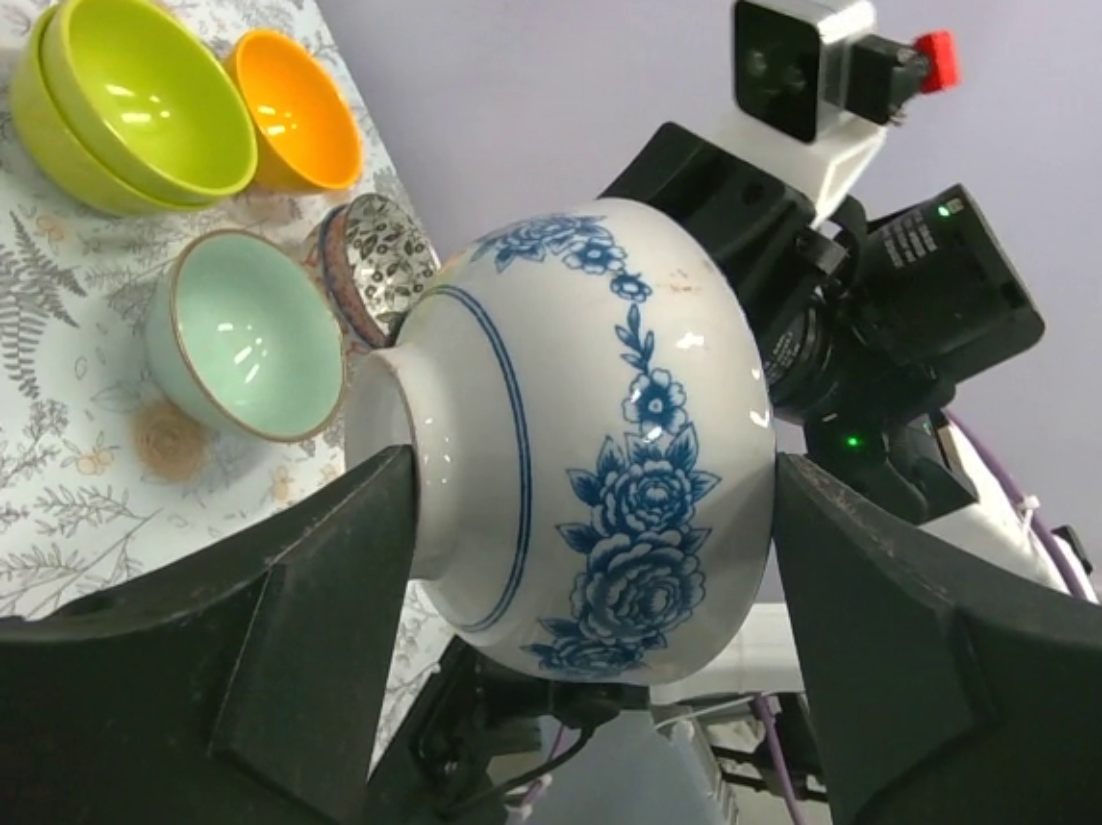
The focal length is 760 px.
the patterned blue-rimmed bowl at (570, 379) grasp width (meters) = 0.075
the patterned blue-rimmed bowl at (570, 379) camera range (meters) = 0.133
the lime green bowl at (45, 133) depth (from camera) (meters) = 0.351
